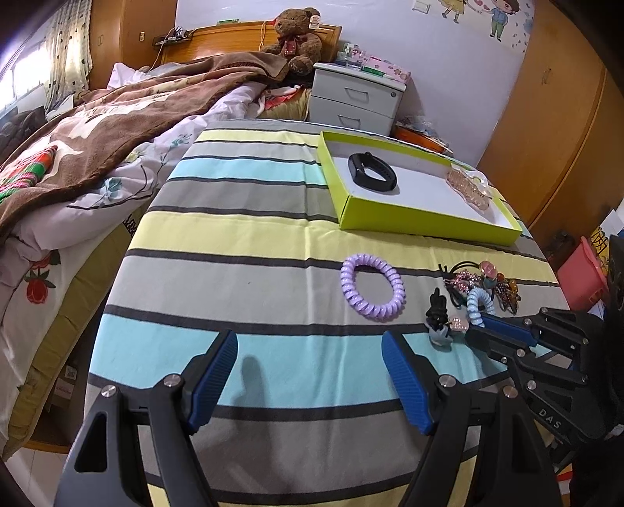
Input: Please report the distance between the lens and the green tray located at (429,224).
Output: Approx. 207 mm
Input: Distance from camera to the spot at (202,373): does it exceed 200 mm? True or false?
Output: False
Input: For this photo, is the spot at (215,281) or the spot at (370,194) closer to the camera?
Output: The spot at (215,281)
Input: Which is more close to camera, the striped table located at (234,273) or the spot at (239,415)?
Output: The spot at (239,415)
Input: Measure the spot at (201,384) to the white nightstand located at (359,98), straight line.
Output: Approx. 1106 mm
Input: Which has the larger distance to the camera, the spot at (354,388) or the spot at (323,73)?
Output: The spot at (323,73)
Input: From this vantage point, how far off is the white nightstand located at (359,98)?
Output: Approx. 823 mm
